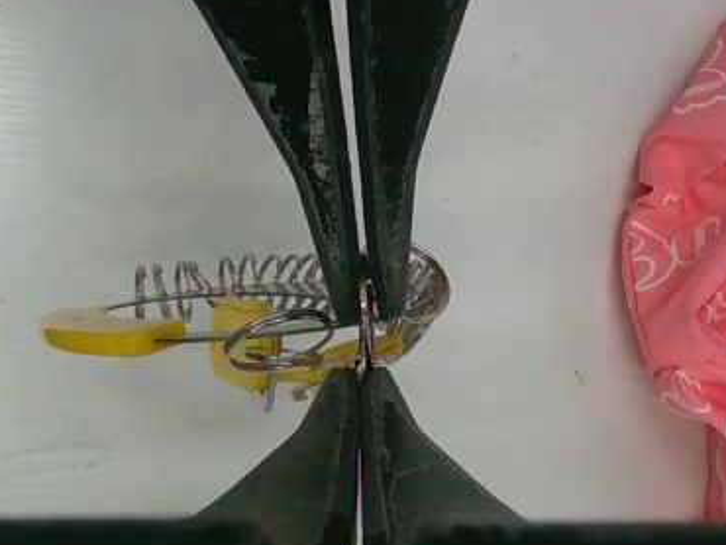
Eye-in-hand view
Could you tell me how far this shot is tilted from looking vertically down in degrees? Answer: 24
